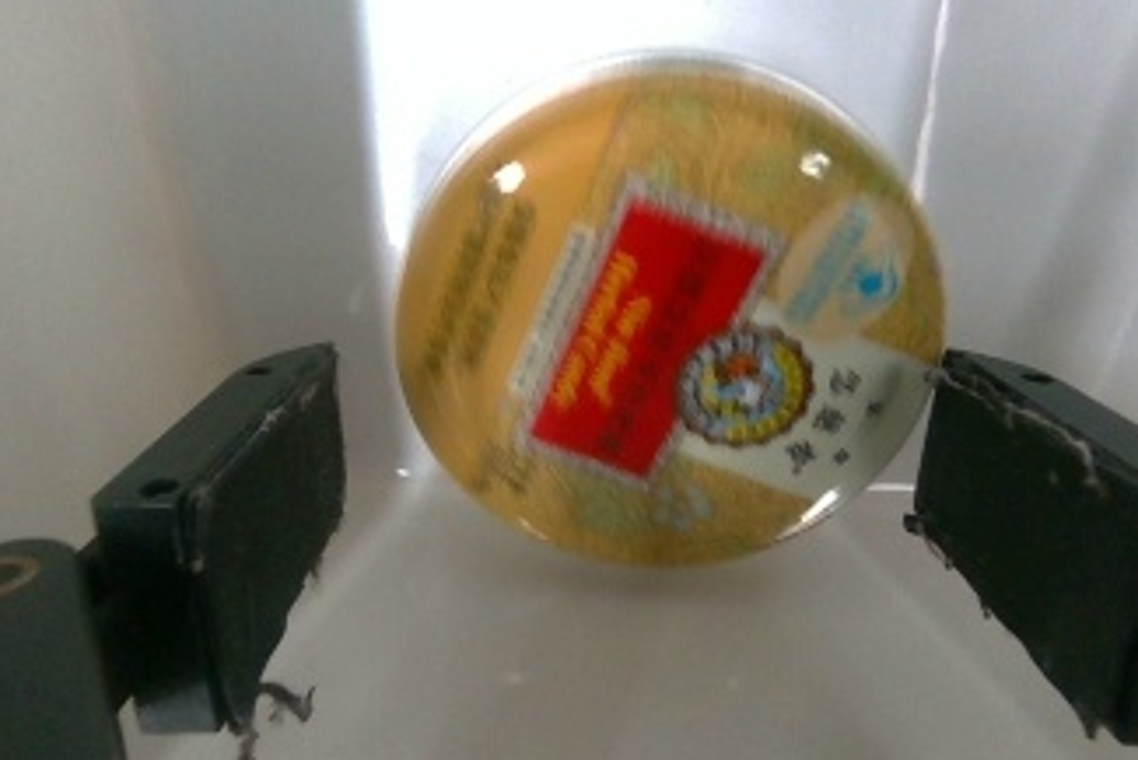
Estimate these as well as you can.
Can you estimate how wide the round yellow tin seen at (670, 302) actually is? I need it in m.
Answer:
~0.069 meters.
